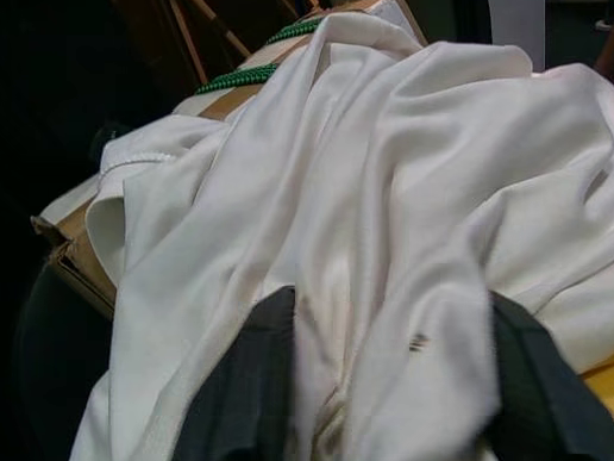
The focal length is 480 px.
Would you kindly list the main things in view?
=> White cloth, cardboard, green cord, dark gripper fingers
the depth at the point at (39, 280)? (in millimetres) No need to be exact.
=> 300 millimeters
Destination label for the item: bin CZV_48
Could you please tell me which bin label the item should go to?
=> CZV_48
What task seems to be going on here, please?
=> Gripping or handling white cloth
Give the 3D distance separating the white garment at (428, 186) and the point at (351, 179). (in millimetres) No need to be exact.
=> 21 millimeters
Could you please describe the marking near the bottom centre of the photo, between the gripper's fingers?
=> Small dark streaks
How far from the camera would you say the point at (358, 50) is? (in millimetres) No need to be exact.
=> 188 millimeters
